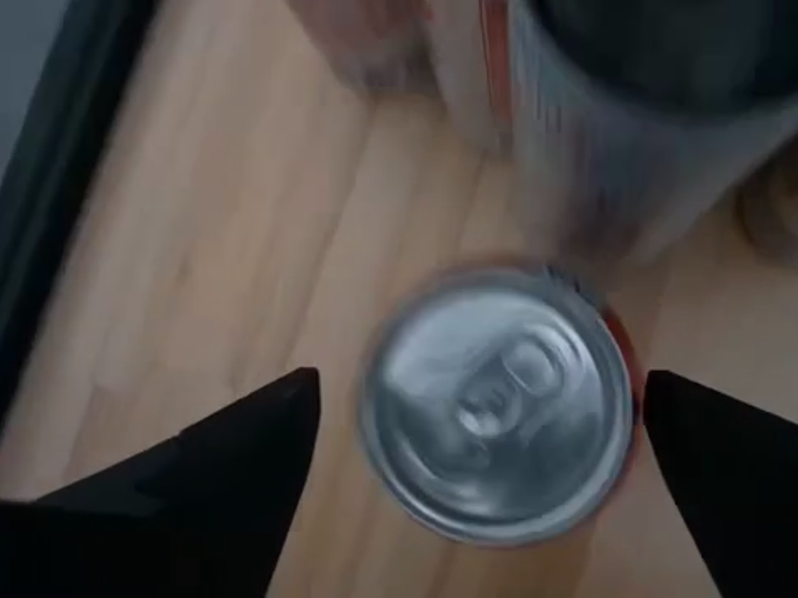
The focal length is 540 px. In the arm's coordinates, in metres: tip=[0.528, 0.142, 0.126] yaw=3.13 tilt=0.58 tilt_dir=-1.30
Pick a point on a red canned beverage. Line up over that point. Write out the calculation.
Red canned beverage: at (499, 406)
Going straight down, the gripper lands at: (488, 397)
Gap right in the picture ≈ 0.002 m
Gap up in the picture ≈ -0.001 m
Picture right, in the arm's axes = (cos(yaw), sin(yaw)) = (cos(3.13), sin(3.13)) = (-1.000, 0.012)
Picture up, in the arm's axes = (-sin(yaw), cos(yaw)) = (-0.012, -1.000)
Move = gap right × picture right + gap up × picture up = 0.002 × (-1.000, 0.012) + (-0.001) × (-0.012, -1.000) = (-0.002, 0.001) m
Goal = tip + move = (0.528, 0.142) + (-0.002, 0.001) = (0.526, 0.143) m
Distance to move = √((-0.002)² + 0.001²) = 0.002 m
Lined up already (within 0.02 m)? 0.002 < 0.02, so yes
